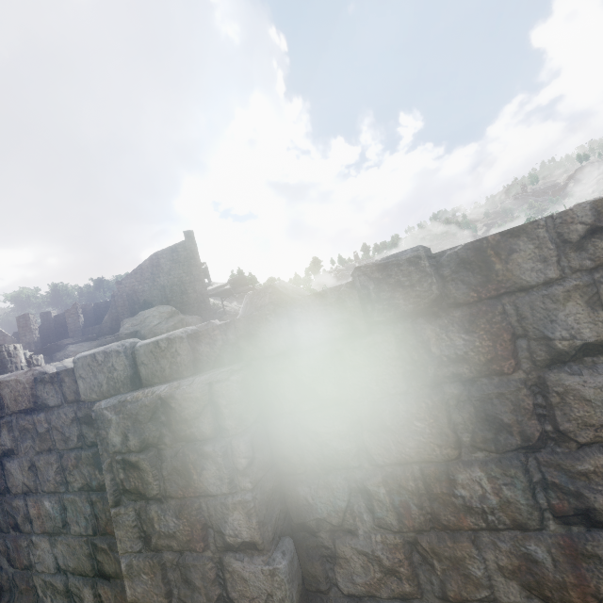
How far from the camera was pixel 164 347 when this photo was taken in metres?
2.35

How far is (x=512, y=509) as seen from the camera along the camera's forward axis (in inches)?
64.7

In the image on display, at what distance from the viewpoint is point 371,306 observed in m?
1.82

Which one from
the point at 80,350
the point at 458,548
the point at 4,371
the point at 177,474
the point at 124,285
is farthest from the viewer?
the point at 124,285

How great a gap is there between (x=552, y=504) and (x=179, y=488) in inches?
86.1

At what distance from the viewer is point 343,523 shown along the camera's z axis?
6.52 ft

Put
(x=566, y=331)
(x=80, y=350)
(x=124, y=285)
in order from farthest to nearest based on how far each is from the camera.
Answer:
1. (x=124, y=285)
2. (x=80, y=350)
3. (x=566, y=331)

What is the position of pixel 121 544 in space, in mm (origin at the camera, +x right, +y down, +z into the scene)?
(-1327, 1784, 2217)

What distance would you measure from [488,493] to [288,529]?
1.30 meters

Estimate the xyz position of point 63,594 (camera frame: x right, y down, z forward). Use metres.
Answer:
(-2.42, 2.98, 3.06)

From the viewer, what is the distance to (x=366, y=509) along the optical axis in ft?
6.32

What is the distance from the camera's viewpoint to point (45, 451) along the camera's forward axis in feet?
9.82

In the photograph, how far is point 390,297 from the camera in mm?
1781

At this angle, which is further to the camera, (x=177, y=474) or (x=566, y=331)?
(x=177, y=474)

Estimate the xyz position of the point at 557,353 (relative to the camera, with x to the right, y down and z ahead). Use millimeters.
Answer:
(1307, 267, 1540)

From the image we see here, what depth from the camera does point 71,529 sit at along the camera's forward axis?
116 inches

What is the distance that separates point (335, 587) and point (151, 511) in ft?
4.48

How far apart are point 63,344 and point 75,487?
37794 mm

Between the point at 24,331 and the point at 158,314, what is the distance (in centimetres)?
1539

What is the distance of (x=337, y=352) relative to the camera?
1.93m

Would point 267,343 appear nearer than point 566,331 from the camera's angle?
No

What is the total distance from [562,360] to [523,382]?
0.21 m

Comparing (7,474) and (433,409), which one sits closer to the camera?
(433,409)
